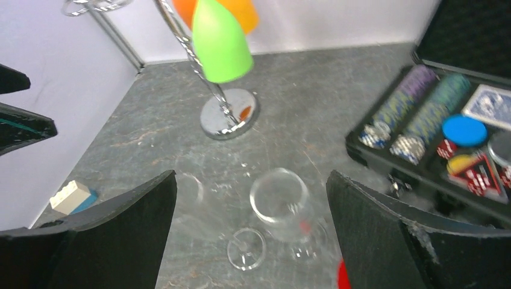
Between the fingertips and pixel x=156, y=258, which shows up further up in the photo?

In the photo, the fingertips appear further up.

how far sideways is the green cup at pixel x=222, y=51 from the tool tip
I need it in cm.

Maybe 4.3 cm to the left.

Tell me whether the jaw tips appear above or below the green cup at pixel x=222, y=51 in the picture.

The jaw tips appear below the green cup at pixel x=222, y=51 in the picture.

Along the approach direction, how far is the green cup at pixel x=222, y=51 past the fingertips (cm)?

Looks like 25.6 cm.

